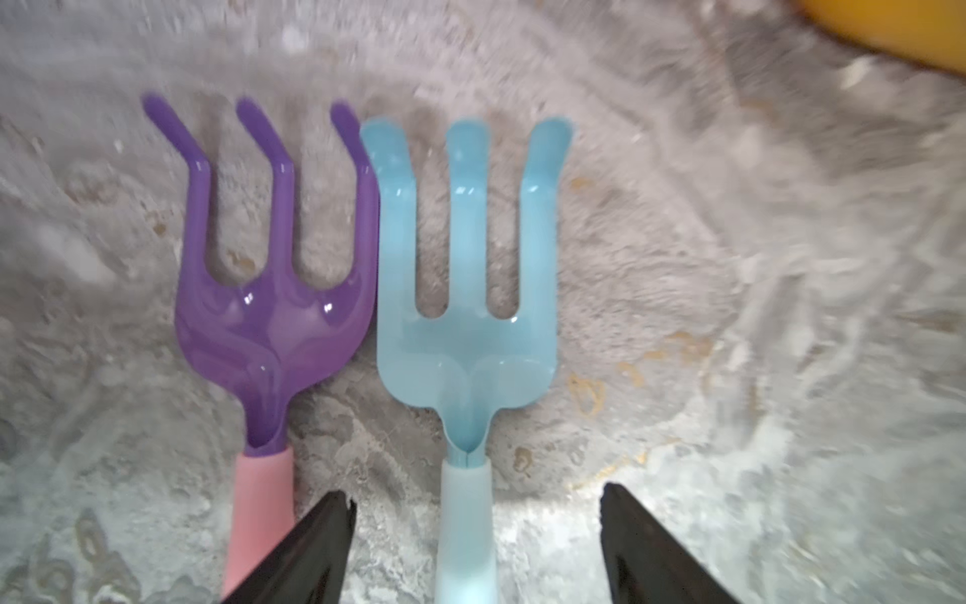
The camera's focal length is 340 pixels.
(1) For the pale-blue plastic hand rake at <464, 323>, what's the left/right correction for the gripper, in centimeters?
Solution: 0.4 centimeters left.
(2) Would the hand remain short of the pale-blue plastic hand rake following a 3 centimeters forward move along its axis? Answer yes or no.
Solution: Yes.
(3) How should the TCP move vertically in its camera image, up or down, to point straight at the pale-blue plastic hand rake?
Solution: Up.
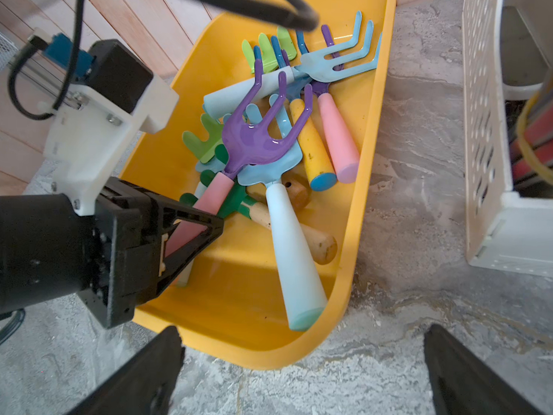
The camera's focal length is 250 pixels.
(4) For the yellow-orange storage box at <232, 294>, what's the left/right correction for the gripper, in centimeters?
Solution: 6.8 centimeters left.
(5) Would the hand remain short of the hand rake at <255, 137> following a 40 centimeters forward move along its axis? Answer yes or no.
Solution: No.
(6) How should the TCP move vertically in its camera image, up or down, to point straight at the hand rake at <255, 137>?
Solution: Up.
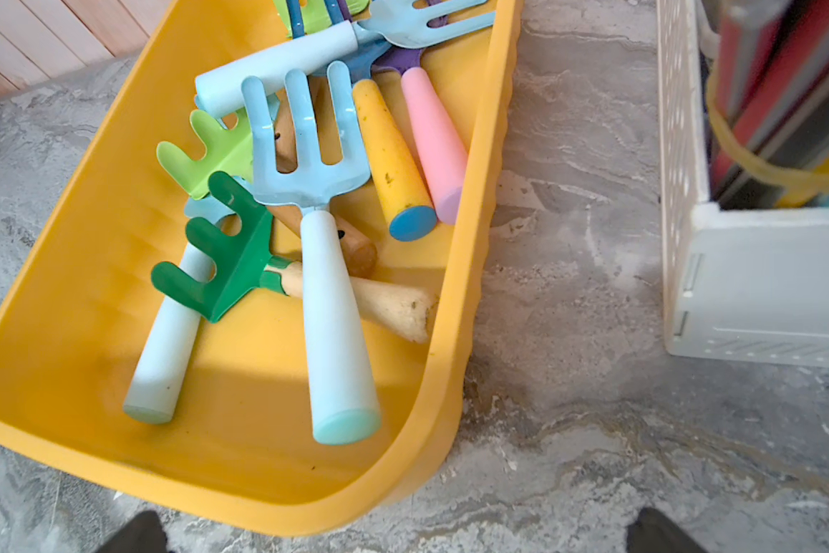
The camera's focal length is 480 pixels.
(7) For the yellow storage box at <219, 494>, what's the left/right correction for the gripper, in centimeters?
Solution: 5.9 centimeters left.
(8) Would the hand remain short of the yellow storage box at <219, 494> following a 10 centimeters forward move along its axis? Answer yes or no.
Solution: No.
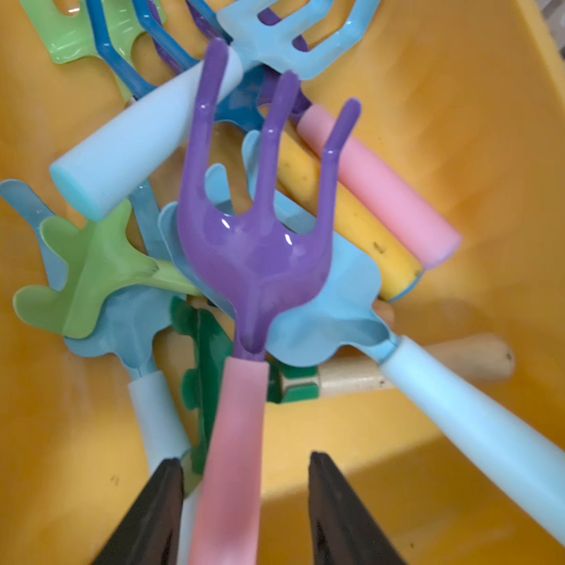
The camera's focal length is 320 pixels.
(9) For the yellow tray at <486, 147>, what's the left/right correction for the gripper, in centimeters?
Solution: 10.0 centimeters right.
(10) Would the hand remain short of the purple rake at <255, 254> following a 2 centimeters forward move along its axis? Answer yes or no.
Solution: Yes.
